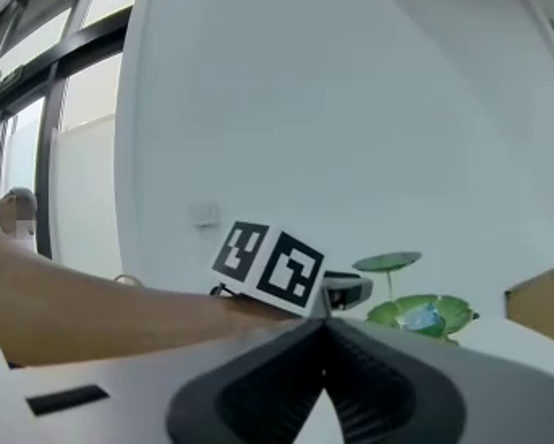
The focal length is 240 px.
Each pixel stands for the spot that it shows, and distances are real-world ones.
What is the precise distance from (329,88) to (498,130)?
2.479 ft

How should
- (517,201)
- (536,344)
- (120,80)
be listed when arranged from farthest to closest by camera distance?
(120,80), (517,201), (536,344)

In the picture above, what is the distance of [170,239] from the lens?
35.49 inches

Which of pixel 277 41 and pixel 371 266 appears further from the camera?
pixel 277 41

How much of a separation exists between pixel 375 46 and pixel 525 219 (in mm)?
993

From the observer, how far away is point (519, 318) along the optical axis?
0.680 metres

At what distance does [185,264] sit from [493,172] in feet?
4.098

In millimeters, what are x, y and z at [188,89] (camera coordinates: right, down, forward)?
(-373, -516, 901)

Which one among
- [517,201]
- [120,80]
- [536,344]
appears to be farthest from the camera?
[120,80]

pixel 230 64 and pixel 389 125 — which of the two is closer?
pixel 389 125

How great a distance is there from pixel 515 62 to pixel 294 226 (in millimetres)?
1377

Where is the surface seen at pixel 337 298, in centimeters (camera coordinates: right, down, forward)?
(6.5, 8.7, 26.3)

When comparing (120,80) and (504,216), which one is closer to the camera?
(504,216)

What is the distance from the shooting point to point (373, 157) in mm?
798

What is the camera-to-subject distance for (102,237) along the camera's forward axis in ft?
4.351

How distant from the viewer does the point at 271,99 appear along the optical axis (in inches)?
33.54

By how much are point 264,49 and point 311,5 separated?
12.65 inches

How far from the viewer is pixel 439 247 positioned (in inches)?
30.02

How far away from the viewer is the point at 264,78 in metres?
0.856

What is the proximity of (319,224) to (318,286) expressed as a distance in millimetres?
619

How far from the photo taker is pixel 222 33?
887 mm

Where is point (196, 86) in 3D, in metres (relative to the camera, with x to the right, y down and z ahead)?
(-0.340, -0.527, 0.896)

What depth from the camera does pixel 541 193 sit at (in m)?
0.689
